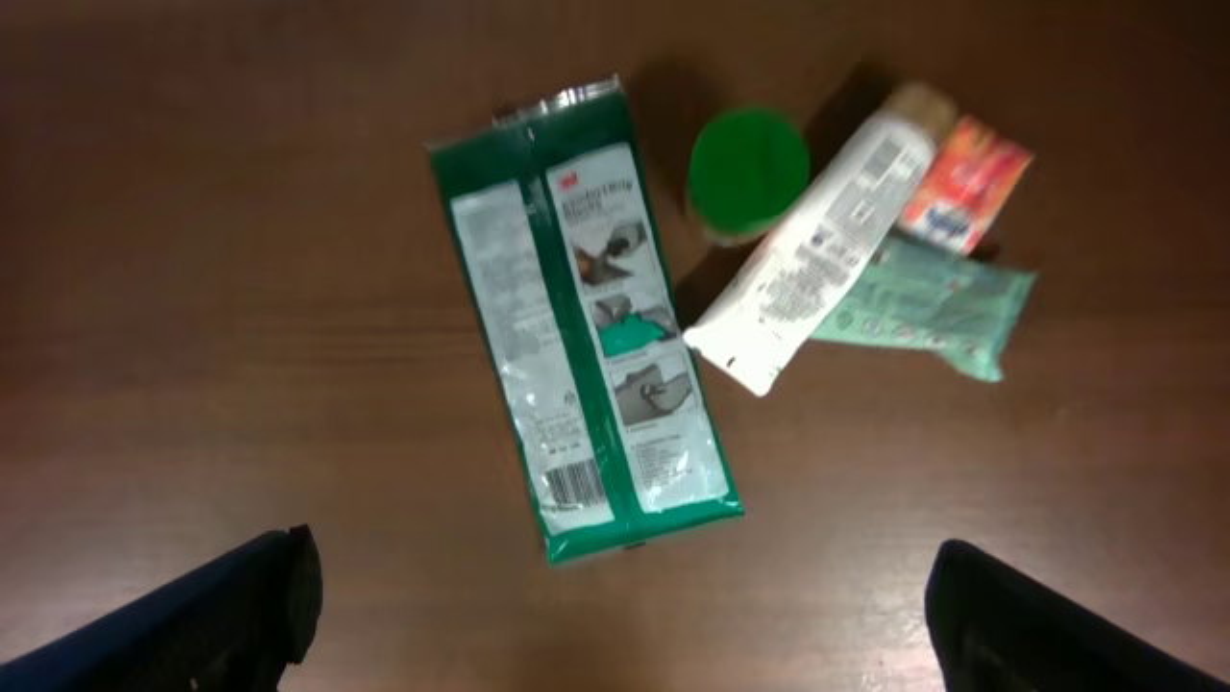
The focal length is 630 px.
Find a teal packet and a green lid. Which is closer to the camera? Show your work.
Teal packet: pixel (541, 181), depth ≈ 42.1 cm
Green lid: pixel (750, 173), depth ≈ 34.0 cm
Comparison: 34.0 < 42.1
Closer to the camera: green lid
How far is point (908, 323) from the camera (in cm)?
38.1
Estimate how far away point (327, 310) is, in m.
0.45
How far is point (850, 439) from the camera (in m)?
0.42
